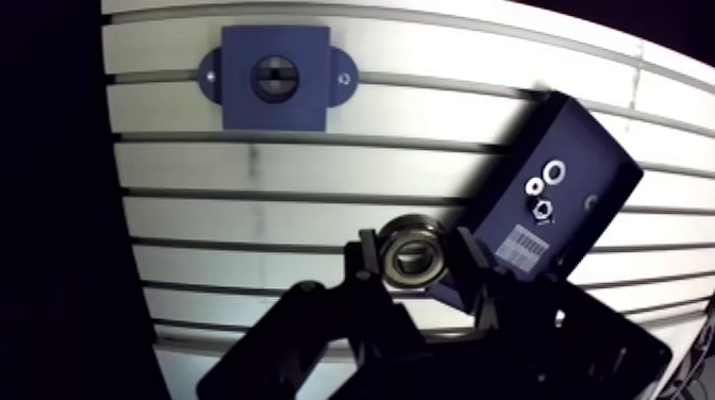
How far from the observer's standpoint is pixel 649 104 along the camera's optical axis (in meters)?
0.308

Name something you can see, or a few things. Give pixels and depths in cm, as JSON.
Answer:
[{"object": "dark blue housing", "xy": [275, 79], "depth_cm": 29.5}, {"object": "slotted table", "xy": [319, 213], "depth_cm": 34.3}, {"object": "white label", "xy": [519, 247], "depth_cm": 36.0}, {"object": "bearing", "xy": [413, 255], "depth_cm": 18.0}]

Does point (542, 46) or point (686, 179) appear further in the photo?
point (686, 179)

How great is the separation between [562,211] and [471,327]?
0.516 feet

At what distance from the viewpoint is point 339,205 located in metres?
0.341

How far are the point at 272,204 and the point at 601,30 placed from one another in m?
0.327

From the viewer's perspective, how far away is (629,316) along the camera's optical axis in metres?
0.431

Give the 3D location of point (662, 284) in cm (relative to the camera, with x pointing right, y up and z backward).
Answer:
(42.6, -10.7, -41.2)

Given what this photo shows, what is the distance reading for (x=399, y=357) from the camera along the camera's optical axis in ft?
0.294

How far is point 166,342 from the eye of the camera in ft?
1.311

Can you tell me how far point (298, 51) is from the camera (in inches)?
10.32

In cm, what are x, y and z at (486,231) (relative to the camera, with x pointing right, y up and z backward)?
(13.0, -2.4, -35.1)

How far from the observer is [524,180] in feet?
1.087

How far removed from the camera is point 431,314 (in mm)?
398

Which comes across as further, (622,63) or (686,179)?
(686,179)

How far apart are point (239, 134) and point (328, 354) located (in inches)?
9.64

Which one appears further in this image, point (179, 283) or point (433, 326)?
point (433, 326)

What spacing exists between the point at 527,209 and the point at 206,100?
288 mm
